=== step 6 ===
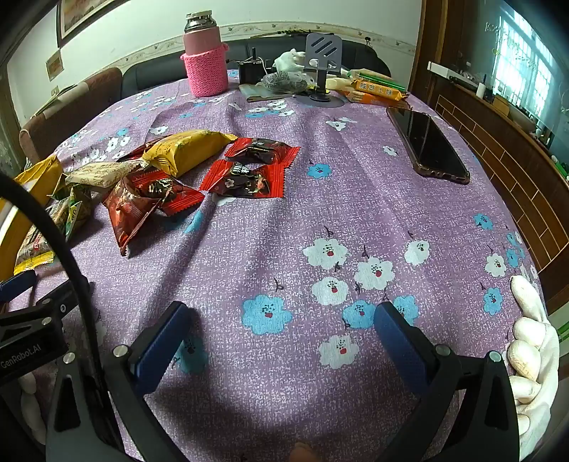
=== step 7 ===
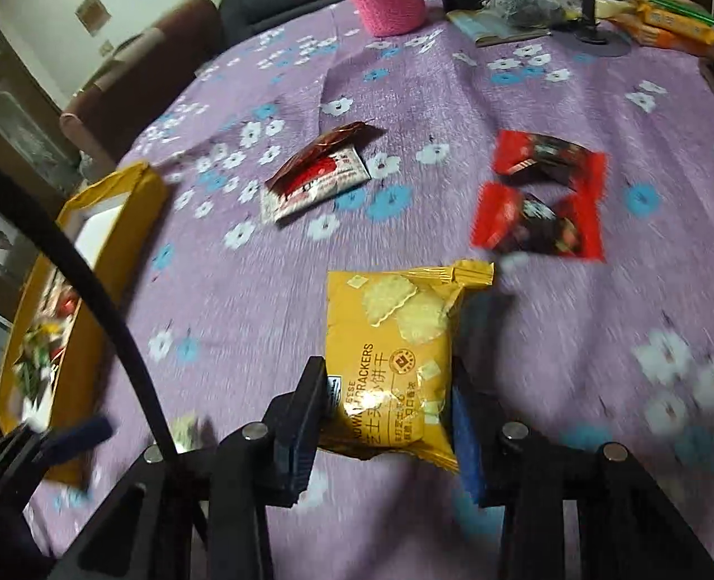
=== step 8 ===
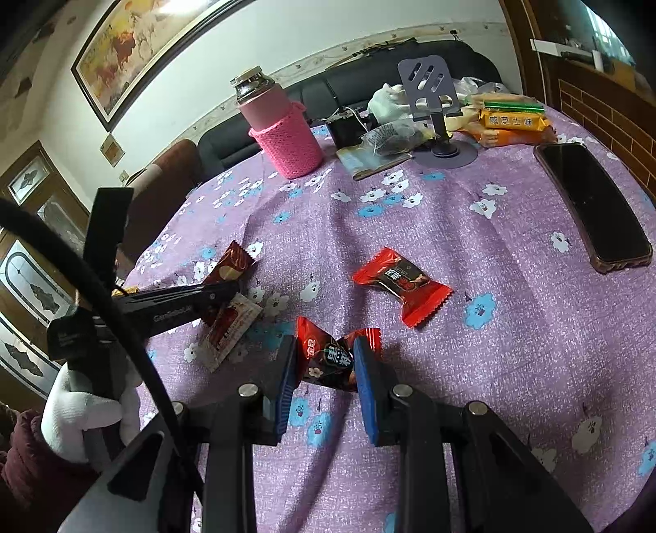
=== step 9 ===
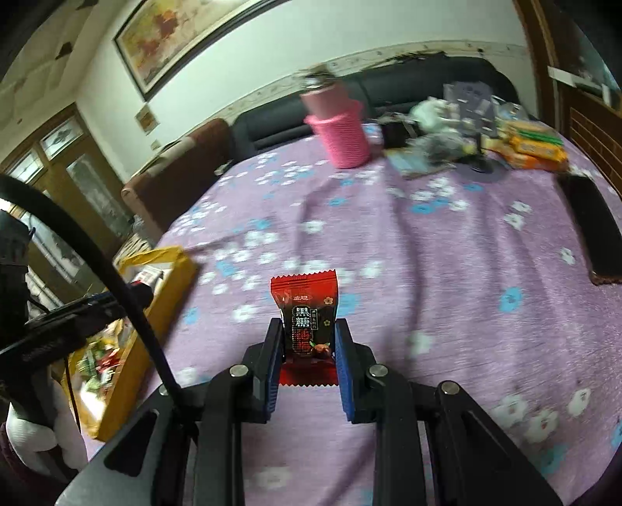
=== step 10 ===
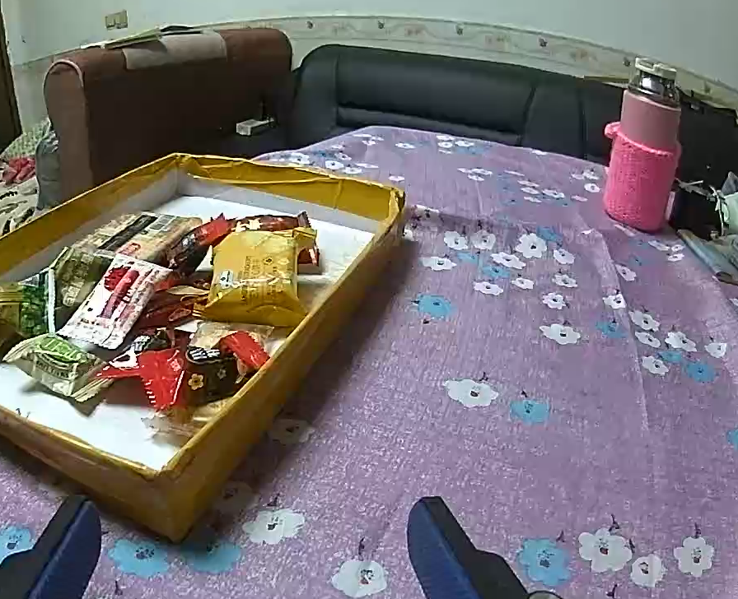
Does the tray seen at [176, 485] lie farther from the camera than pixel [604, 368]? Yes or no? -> no
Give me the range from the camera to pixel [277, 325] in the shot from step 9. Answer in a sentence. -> The camera is 10.9 cm from pixel [277, 325] in the shot from step 9.
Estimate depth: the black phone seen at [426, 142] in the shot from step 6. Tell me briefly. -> Roughly 20.4 cm.
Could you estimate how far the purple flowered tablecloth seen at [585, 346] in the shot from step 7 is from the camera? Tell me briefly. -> 11.5 cm.
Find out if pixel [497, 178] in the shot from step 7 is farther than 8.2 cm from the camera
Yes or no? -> yes
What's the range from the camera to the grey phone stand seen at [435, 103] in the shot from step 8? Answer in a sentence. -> The grey phone stand seen at [435, 103] in the shot from step 8 sits about 20.6 cm away.
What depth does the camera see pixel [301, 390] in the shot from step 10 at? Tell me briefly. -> Somewhere near 24.5 cm.
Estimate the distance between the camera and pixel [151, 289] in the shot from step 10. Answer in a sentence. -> Pixel [151, 289] in the shot from step 10 sits about 26.7 cm away.
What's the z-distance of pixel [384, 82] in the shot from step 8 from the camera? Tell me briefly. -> That's 94.0 cm.
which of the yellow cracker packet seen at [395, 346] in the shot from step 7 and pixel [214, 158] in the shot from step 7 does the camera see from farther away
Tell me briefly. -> Pixel [214, 158] in the shot from step 7, I'd say.
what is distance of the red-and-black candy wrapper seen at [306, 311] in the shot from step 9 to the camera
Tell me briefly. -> It's about 12.0 cm away.
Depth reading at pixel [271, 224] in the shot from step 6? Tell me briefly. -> Somewhere near 14.1 cm.
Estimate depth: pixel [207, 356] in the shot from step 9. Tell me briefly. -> It's roughly 21.8 cm from the lens.
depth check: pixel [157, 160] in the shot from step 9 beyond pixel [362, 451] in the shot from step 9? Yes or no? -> yes
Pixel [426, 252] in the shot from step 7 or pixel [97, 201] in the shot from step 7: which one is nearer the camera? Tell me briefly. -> Pixel [426, 252] in the shot from step 7 is nearer.
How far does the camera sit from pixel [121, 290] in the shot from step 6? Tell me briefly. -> I'd estimate 11.4 cm.
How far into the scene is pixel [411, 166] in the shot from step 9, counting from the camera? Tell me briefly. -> 29.5 cm, roughly.
